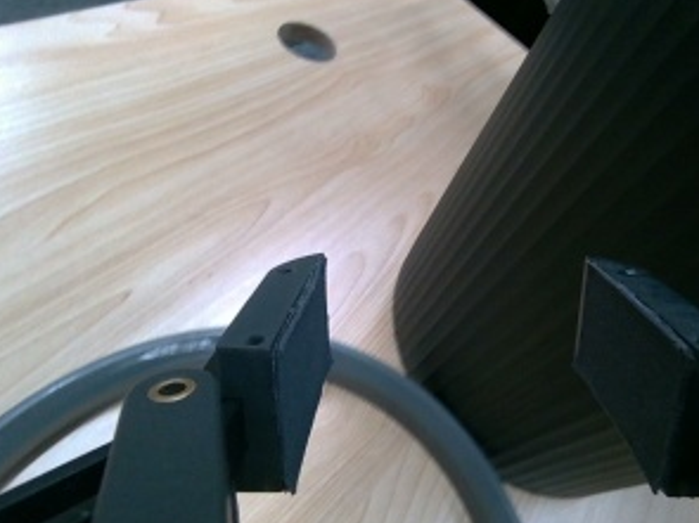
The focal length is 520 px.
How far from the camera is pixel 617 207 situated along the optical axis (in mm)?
153

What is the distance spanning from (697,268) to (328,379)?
183mm

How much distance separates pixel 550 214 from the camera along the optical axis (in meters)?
0.178

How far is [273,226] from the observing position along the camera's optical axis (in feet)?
1.036

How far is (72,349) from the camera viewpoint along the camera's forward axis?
0.799 feet

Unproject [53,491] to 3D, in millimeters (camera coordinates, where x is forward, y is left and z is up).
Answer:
(65, 35, -27)

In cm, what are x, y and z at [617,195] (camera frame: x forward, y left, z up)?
(15.2, -8.4, 2.1)

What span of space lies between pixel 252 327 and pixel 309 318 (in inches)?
0.51

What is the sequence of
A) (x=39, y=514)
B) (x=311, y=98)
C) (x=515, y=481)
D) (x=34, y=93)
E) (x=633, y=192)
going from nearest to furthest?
(x=39, y=514), (x=633, y=192), (x=515, y=481), (x=34, y=93), (x=311, y=98)

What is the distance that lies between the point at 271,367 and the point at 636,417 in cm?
5.7

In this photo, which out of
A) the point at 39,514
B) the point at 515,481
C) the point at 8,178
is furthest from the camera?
the point at 8,178

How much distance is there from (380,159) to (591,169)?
230mm

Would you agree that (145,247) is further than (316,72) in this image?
No

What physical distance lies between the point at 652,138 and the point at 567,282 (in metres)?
0.059

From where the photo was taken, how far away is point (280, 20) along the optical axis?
1.431ft

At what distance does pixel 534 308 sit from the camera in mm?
195

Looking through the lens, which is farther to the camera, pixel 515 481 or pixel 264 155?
pixel 264 155

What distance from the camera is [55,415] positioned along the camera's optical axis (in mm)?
213

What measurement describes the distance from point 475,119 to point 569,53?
293mm

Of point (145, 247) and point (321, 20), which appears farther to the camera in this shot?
point (321, 20)

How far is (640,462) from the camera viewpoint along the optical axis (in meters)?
0.075

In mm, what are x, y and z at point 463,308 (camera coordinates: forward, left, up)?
(234, -53, -22)

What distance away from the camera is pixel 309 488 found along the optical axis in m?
0.239
